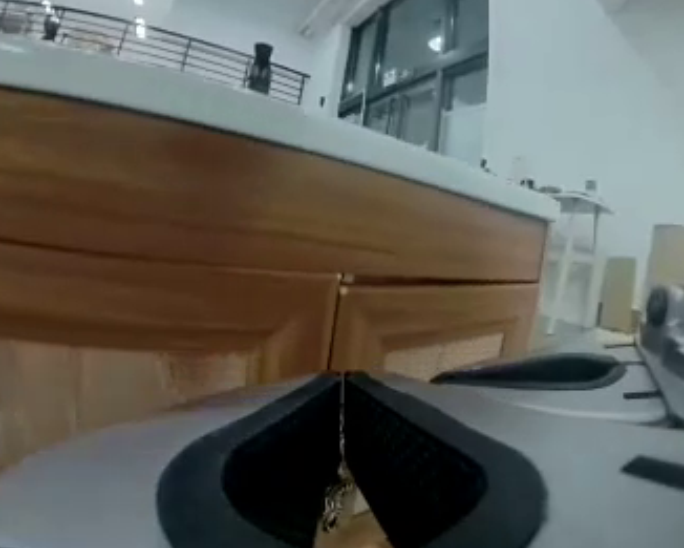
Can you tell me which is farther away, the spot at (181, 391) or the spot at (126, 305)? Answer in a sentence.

It would be the spot at (181, 391).

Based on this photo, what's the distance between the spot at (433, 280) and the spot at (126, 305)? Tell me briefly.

Approximately 21.2cm.

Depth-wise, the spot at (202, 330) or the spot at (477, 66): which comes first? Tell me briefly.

the spot at (202, 330)

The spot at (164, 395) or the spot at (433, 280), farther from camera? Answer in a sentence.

The spot at (433, 280) is farther.

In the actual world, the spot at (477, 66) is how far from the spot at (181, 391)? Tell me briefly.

Just about 399.6cm.

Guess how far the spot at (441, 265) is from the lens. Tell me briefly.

About 25.4cm from the camera.

